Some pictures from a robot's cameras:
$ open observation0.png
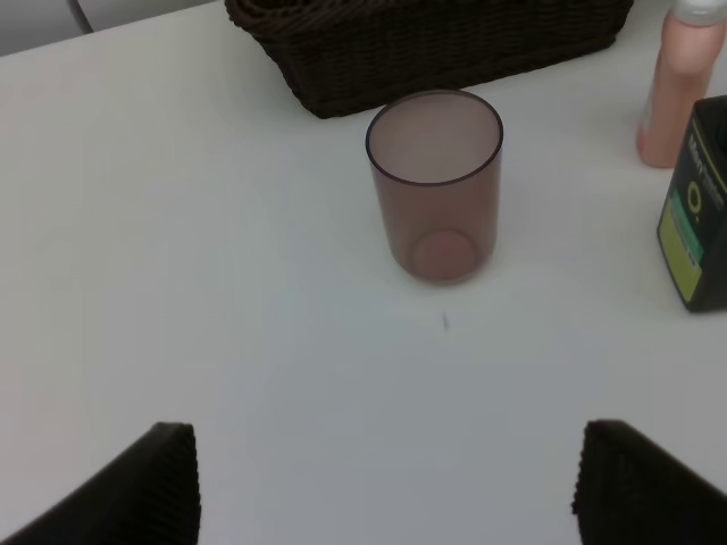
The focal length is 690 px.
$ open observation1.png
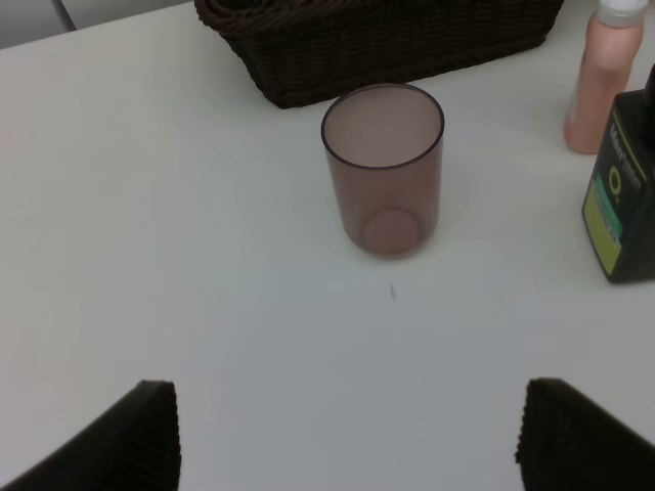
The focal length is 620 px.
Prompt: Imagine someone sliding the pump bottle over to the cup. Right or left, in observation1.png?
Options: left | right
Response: left

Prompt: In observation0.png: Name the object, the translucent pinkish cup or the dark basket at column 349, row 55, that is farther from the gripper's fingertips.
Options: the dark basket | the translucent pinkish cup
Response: the dark basket

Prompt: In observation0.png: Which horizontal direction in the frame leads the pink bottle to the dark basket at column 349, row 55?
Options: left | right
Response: left

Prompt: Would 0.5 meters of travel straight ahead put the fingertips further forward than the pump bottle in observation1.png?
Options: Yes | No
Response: Yes

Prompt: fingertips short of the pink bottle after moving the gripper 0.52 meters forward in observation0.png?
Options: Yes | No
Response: No

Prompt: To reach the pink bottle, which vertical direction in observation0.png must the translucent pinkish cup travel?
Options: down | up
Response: up

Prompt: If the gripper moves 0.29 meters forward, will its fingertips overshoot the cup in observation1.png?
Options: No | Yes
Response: Yes

